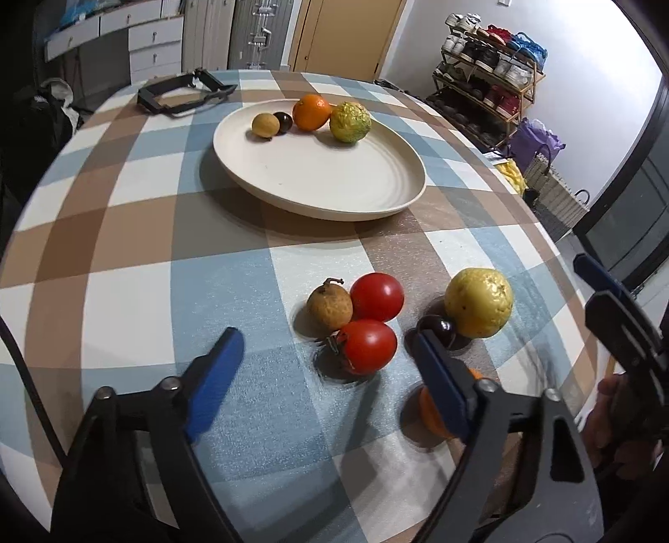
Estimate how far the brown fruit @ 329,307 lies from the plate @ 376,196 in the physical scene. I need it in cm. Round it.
Approximately 13 centimeters.
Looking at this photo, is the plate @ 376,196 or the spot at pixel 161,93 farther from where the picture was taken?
It would be the spot at pixel 161,93.
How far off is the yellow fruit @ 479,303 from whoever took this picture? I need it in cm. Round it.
Depth: 13 centimeters.
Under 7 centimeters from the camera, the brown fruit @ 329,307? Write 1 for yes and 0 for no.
0
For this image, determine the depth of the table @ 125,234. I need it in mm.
Somewhere near 141 millimeters.
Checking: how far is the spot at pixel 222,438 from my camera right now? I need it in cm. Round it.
Depth: 9 centimeters.
